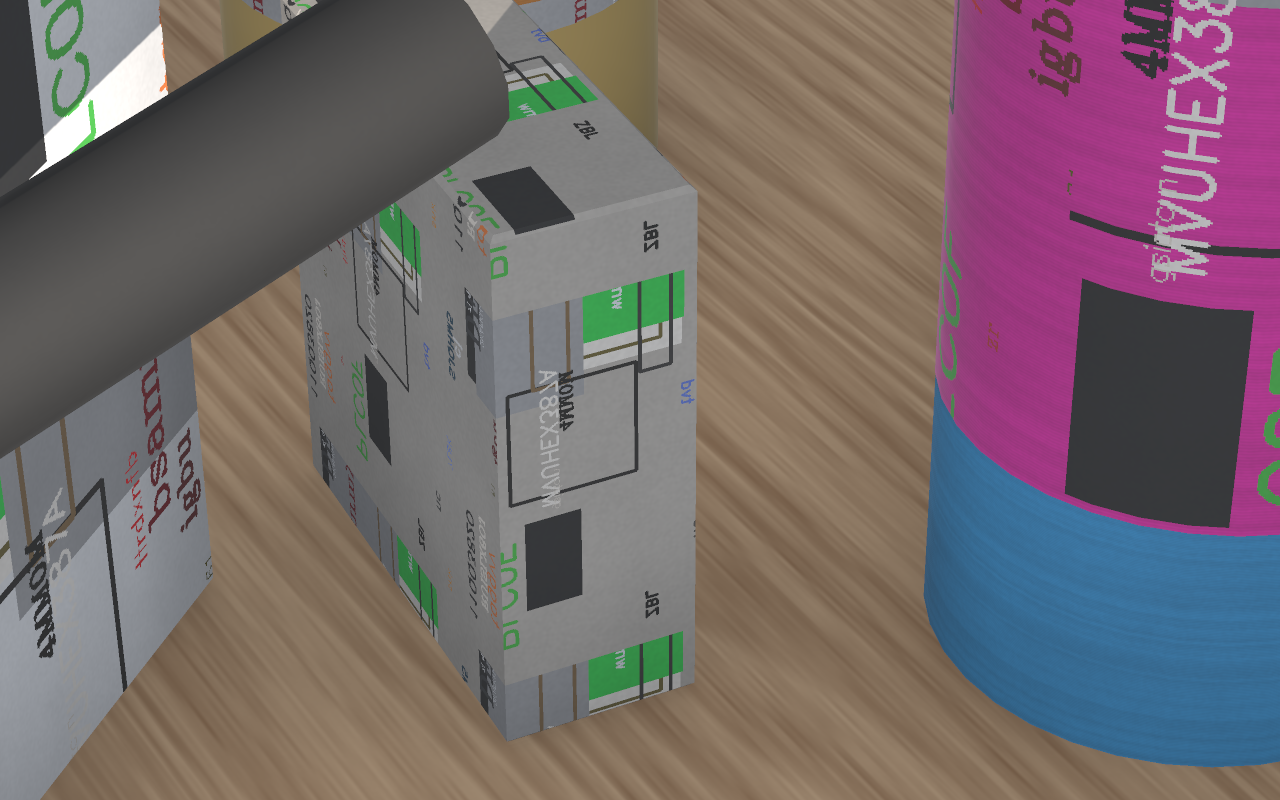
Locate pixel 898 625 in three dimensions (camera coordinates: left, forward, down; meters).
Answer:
(-0.038, 0.507, 0.033)

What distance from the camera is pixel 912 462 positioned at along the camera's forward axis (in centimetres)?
54.0

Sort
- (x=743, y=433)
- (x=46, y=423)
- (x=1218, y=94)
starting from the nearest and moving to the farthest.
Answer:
(x=46, y=423)
(x=1218, y=94)
(x=743, y=433)

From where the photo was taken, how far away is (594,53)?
0.58m

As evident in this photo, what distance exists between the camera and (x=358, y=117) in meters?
0.35

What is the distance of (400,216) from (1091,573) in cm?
10.5

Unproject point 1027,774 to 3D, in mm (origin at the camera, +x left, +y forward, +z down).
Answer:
(-53, 480, 52)

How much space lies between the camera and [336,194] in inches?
13.98

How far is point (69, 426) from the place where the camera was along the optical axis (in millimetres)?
461

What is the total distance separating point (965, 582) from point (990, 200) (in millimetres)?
63

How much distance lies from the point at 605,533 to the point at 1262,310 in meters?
0.10

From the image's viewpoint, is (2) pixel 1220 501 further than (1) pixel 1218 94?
Yes

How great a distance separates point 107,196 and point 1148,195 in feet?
0.48

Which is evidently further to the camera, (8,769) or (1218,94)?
(8,769)

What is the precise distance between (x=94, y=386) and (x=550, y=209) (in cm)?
10.9

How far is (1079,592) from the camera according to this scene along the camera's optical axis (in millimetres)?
471

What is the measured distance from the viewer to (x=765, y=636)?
0.51 m

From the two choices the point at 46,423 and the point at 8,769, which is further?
the point at 8,769

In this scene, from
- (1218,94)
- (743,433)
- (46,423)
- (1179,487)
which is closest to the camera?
(46,423)

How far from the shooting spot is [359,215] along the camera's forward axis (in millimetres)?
360

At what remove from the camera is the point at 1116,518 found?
1.512ft

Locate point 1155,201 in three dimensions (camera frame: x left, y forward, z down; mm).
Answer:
(-64, 432, -25)

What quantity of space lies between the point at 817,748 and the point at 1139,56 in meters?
0.12
